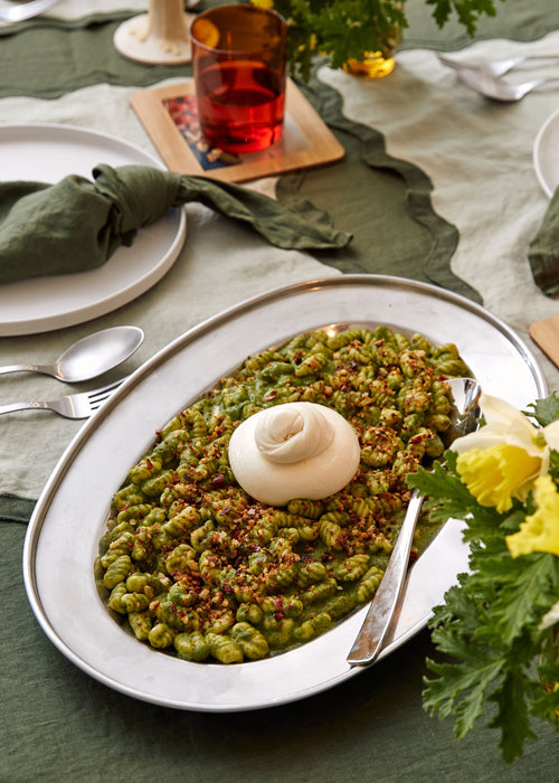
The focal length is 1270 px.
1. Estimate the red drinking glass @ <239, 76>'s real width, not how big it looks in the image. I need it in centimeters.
8.0 cm.
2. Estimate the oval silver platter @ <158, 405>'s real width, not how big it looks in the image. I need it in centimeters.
24.9 cm.
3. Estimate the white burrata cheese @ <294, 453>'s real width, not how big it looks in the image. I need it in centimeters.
8.5 cm.
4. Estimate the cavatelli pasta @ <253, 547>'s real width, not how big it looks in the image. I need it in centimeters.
16.8 cm.
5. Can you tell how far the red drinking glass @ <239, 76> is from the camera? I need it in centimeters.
109.8 cm.
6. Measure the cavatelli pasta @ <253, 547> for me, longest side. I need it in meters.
0.277 m.
